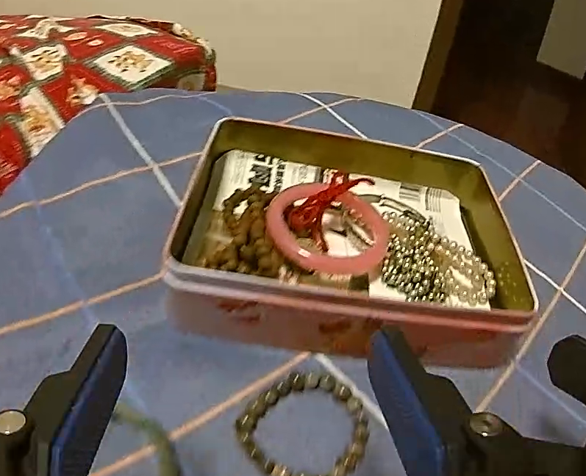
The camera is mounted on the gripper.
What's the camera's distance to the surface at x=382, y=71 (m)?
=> 1.40 m
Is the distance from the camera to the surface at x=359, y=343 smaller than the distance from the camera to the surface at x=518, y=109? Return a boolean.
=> true
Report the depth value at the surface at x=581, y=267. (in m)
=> 0.32 m
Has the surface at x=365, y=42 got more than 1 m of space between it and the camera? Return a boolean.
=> true
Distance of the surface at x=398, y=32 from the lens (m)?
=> 1.30 m
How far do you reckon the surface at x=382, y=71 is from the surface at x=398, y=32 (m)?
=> 0.15 m
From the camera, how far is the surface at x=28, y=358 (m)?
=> 0.19 m
